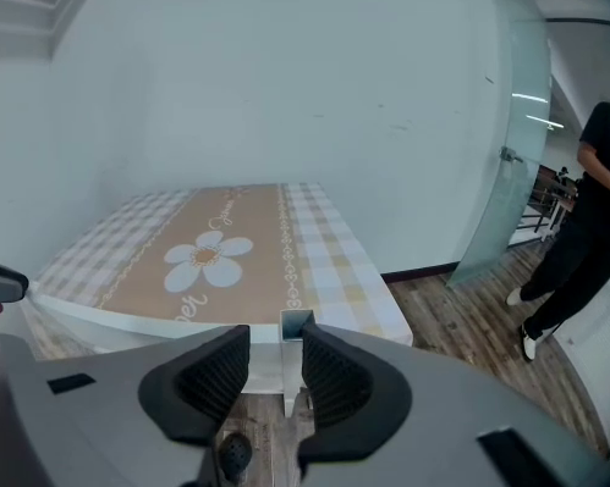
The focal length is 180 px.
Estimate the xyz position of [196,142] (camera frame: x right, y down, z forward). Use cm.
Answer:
(-41.6, -39.8, 58.4)

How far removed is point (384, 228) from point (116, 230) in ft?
3.70

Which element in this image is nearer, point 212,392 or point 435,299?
point 212,392

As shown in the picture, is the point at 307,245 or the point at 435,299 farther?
the point at 435,299

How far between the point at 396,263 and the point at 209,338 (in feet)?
4.02

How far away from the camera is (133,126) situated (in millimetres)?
477

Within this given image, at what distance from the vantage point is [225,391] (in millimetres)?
77

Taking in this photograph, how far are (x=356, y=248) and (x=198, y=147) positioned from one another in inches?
26.91

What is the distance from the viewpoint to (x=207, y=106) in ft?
1.72

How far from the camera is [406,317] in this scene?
1065mm

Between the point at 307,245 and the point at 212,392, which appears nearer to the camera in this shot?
the point at 212,392

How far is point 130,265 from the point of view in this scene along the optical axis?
0.27 m

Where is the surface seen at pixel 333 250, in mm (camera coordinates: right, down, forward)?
(53, 14, 350)

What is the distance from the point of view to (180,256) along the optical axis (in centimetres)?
30.2

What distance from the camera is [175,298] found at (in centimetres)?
22.9

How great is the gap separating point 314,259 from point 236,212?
26.0 cm

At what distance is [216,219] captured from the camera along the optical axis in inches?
16.91
